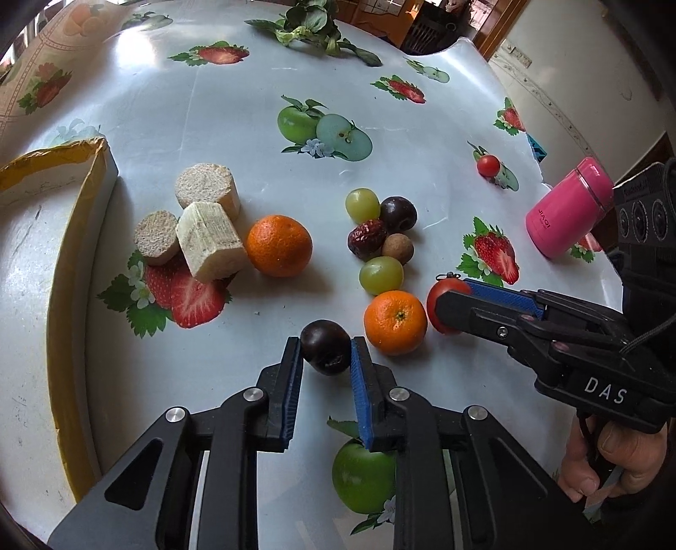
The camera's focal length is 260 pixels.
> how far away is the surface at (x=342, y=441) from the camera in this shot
Approx. 11.8cm.
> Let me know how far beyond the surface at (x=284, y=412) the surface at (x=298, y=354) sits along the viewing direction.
Approx. 3.3cm.
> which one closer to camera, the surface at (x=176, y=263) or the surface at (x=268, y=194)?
The surface at (x=176, y=263).
